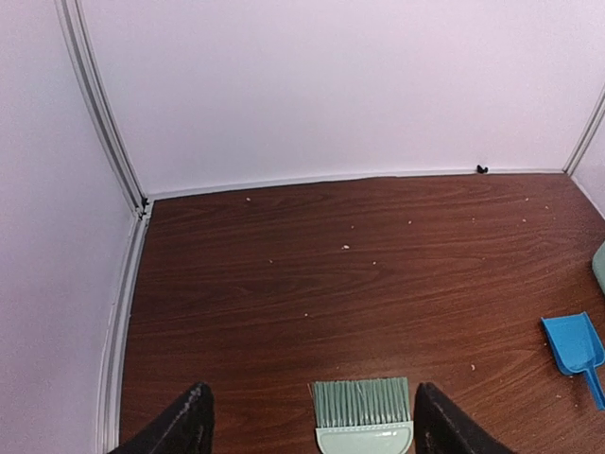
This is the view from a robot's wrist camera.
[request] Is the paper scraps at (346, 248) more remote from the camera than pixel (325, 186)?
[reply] No.
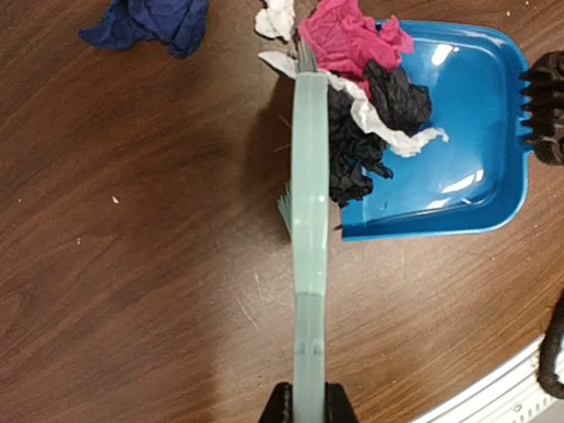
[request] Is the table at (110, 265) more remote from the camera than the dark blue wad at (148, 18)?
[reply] Yes.
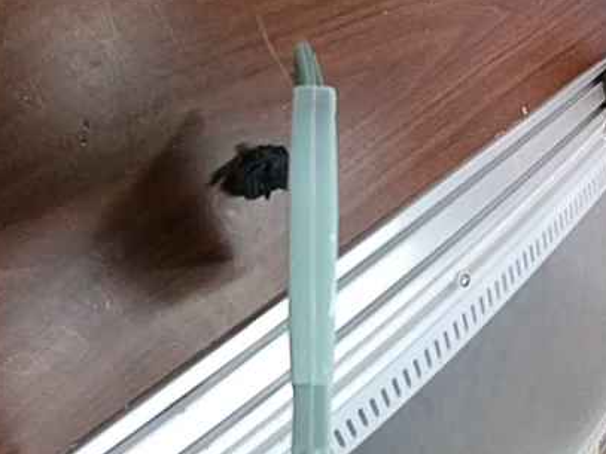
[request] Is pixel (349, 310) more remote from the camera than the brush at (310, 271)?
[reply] Yes.
